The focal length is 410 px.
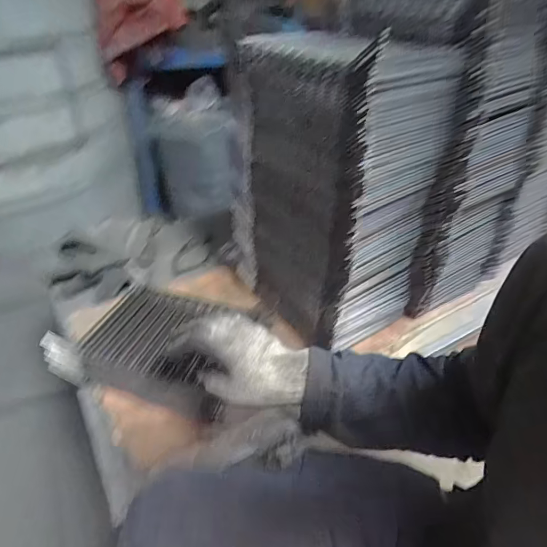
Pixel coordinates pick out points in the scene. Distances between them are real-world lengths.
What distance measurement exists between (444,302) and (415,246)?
18.9 centimetres

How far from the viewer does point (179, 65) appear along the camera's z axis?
164.3 centimetres

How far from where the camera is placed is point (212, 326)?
1.666 feet

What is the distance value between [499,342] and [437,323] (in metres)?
0.501

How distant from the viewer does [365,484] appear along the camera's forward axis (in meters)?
0.481

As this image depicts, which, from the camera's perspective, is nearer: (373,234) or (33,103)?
(373,234)

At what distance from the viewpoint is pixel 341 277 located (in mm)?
642

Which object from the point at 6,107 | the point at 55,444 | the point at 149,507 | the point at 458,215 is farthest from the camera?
the point at 6,107

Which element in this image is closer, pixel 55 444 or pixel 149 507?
pixel 149 507

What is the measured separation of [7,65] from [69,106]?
249 mm

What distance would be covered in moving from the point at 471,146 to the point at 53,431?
3.572 feet

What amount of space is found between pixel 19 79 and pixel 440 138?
1.336 m

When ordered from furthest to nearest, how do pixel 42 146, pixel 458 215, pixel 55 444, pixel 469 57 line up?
pixel 42 146, pixel 55 444, pixel 458 215, pixel 469 57

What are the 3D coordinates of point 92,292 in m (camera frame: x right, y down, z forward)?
(-0.371, 0.039, 0.849)

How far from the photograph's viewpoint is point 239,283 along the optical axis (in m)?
0.853

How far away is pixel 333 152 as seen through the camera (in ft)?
1.730

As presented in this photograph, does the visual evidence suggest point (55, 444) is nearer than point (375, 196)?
No

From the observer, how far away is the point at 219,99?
1.819 meters

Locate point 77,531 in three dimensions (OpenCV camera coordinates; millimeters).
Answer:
(-429, 563, 904)

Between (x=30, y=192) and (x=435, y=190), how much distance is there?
4.046ft

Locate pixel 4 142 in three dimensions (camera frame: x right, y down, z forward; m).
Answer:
(-0.768, -0.374, 1.181)

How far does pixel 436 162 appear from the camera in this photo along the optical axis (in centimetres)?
60.4

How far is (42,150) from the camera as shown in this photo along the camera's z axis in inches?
49.73
